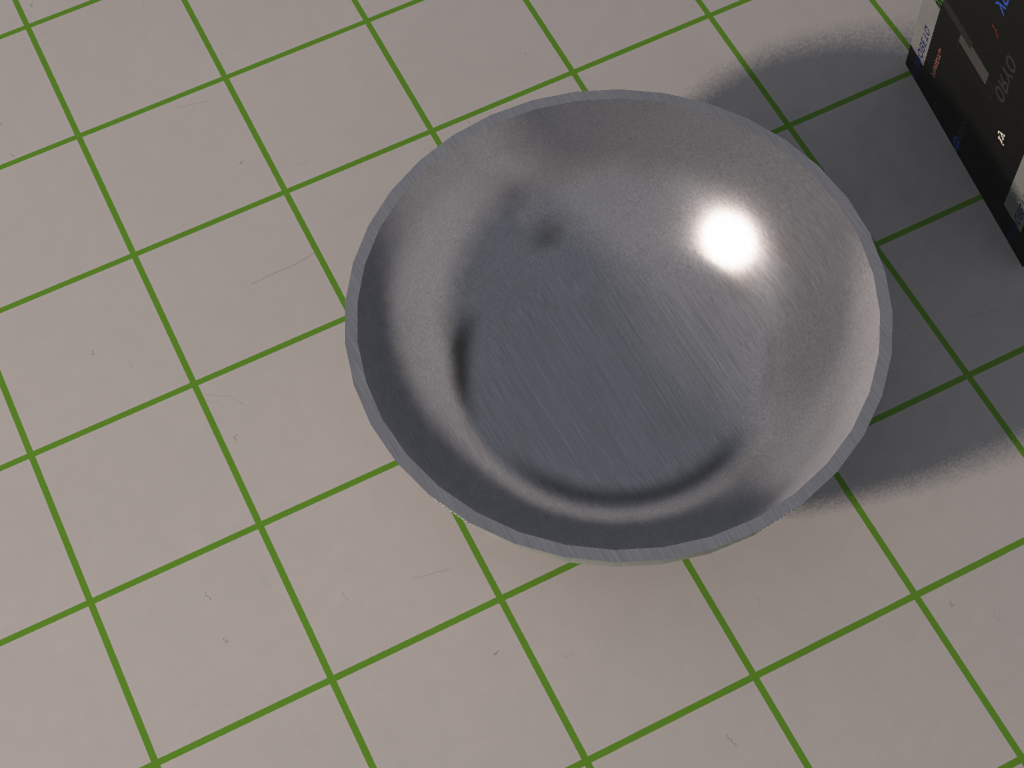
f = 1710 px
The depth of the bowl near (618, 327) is 454 mm.
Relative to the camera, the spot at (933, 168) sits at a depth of 480 mm.
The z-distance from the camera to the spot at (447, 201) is 442 mm.
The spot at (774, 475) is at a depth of 417 mm.
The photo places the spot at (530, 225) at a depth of 457 mm.
